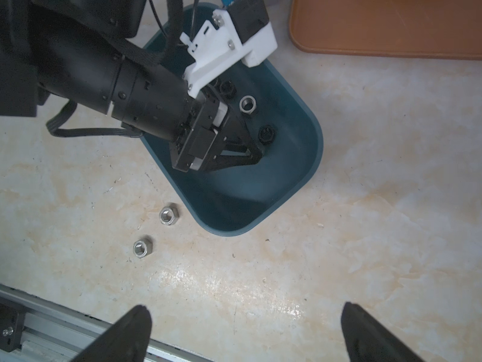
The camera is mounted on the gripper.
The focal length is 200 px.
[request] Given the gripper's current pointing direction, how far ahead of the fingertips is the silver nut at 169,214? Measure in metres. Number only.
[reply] 0.195
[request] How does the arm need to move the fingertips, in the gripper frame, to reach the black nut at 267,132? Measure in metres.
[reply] right 0.025, up 0.035, forward 0.210
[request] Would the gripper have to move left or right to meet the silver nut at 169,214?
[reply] left
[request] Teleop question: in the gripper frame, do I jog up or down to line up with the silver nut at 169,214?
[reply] down
